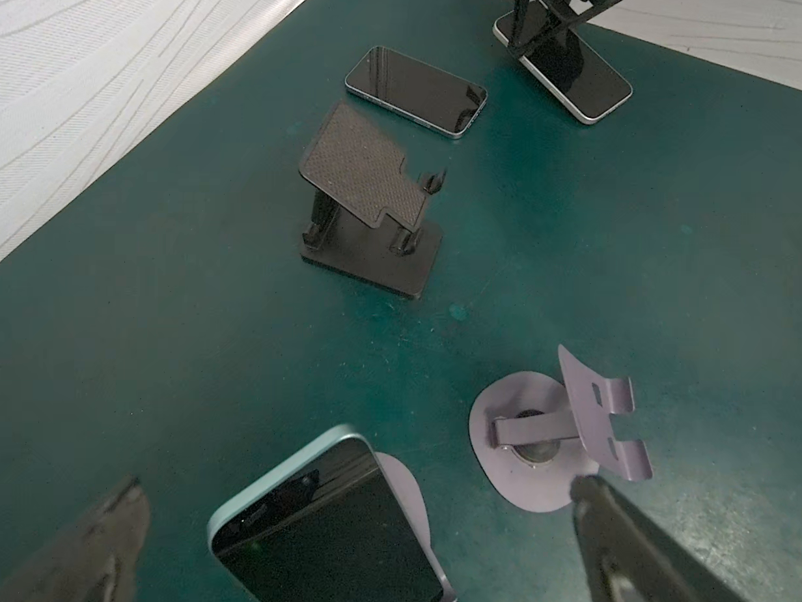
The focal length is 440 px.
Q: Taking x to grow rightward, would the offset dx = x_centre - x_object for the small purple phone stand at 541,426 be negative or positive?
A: negative
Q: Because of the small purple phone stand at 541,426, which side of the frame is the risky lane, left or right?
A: right
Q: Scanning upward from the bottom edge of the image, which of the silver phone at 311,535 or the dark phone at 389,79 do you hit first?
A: the silver phone
